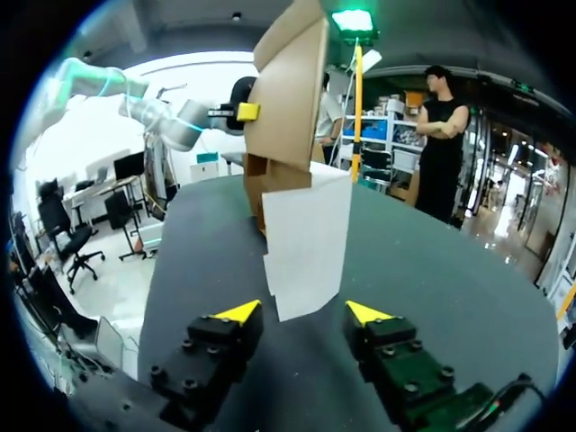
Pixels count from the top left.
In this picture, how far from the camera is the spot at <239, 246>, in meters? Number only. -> 0.298
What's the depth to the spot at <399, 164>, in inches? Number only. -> 93.9
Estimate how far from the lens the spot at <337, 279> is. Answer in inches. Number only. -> 7.9
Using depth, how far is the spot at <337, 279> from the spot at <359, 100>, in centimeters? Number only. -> 118.1
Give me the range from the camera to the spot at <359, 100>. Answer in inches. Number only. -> 36.7
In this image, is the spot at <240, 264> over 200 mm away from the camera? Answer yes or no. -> yes
